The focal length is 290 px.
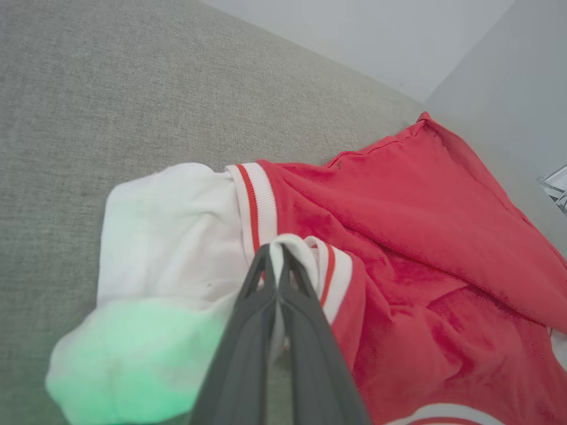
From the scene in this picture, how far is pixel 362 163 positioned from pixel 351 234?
0.077 m

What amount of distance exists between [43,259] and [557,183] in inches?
62.15

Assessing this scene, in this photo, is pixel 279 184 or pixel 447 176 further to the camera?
pixel 447 176

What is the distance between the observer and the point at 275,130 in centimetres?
19.8

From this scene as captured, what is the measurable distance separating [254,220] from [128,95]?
0.358 feet

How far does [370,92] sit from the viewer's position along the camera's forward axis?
30.5cm

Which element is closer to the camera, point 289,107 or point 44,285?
point 44,285

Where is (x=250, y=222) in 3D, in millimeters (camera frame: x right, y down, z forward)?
(-14, 5, 128)

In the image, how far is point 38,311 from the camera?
3.97 inches

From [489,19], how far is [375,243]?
750 mm

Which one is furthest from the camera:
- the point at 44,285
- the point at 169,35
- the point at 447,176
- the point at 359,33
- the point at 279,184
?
the point at 359,33

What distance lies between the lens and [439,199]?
0.816 ft

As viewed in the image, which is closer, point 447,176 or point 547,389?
point 547,389

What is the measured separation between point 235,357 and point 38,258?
9.5 cm

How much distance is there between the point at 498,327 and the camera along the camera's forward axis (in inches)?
7.69

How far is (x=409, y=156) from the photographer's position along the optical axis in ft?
0.877

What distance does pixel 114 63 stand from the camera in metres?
0.170

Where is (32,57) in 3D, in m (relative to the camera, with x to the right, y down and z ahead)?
(-0.137, -0.085, 0.149)

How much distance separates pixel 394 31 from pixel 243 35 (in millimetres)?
494

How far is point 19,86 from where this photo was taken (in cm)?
13.6

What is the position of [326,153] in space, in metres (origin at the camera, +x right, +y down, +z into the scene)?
(0.031, -0.043, 0.211)

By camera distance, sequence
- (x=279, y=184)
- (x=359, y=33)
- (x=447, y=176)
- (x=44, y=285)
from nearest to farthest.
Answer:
(x=44, y=285), (x=279, y=184), (x=447, y=176), (x=359, y=33)

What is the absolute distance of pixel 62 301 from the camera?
105mm
